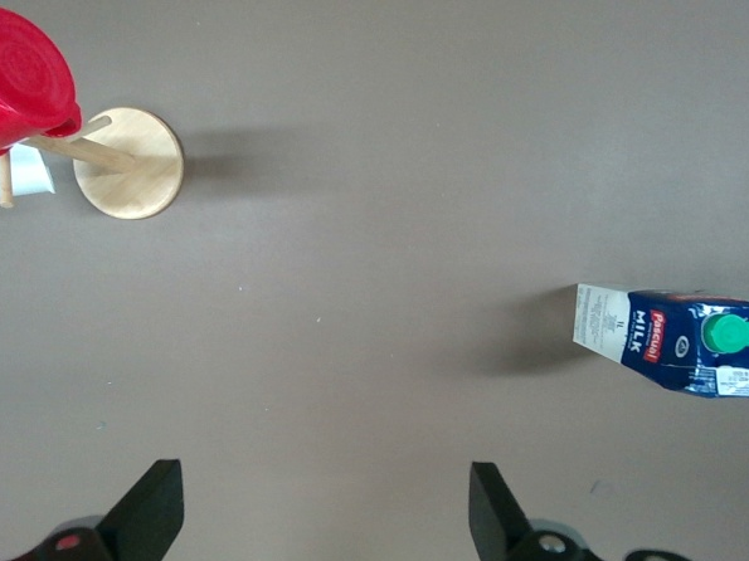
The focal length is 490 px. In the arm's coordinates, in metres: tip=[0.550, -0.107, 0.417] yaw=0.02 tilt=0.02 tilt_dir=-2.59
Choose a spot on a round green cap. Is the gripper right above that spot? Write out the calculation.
Round green cap: pixel (728, 333)
Where the gripper would land: (355, 323)
Offset right in the image ≈ 0.297 m
Offset up in the image ≈ 0.013 m (measured parallel to the ground, though from here the point appears below the landing spot)
Image right, in the arm's axes = (cos(yaw), sin(yaw)) = (cos(0.02), sin(0.02)) = (1.000, 0.020)
Image up, in the arm's axes = (-sin(yaw), cos(yaw)) = (-0.020, 1.000)
Move = offset right · image right + offset up · image up = 0.297 · (1.000, 0.020) + 0.013 · (-0.020, 1.000) = (0.297, 0.019) m
Target = tip + move = (0.550, -0.107) + (0.297, 0.019) = (0.847, -0.088) m
Distance to move = √(0.297² + 0.019²) = 0.298 m
Lined up (within 0.02 m)? 0.298 ≥ 0.02, so no
